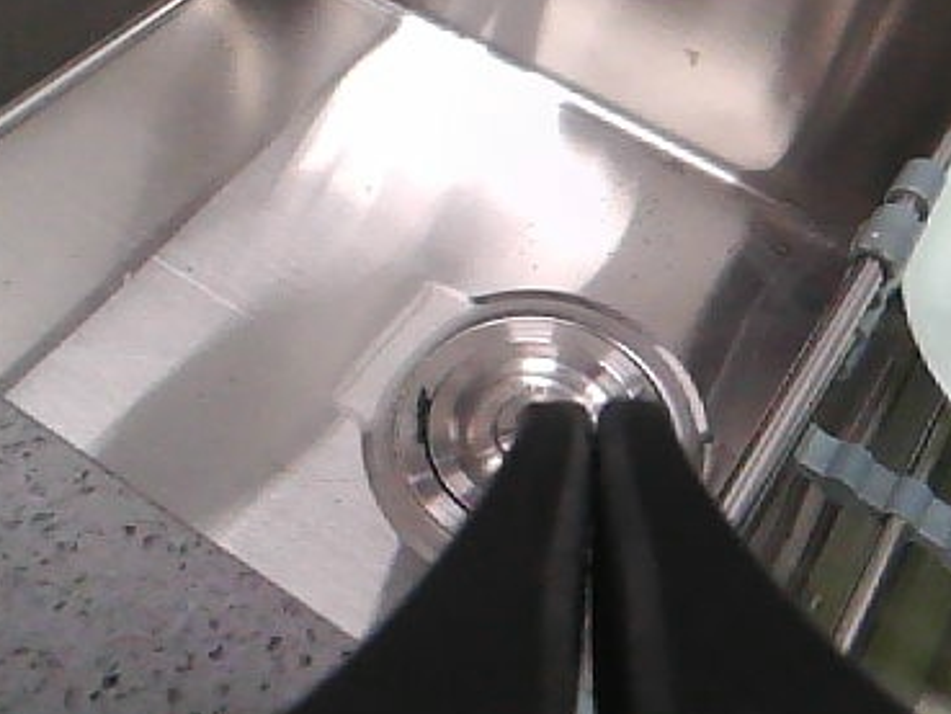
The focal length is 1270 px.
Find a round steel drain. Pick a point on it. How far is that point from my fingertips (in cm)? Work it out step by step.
Where the fingertips would meet: pixel (603, 490), depth ≈ 12.0 cm
Round steel drain: pixel (524, 351), depth ≈ 52.9 cm
Ahead = object depth − fingertip depth = 52.9 − 12.0 = 40.9 cm
Right of the fingertips ≈ -3.2 cm
Down from the fingertips ≈ 4.5 cm
Distance = √(ahead² + right² + down²) = √(40.9² + (-3.2)² + 4.5²) = 41.3 cm
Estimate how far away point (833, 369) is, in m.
0.299
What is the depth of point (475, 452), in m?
0.500
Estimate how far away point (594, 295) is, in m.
0.551
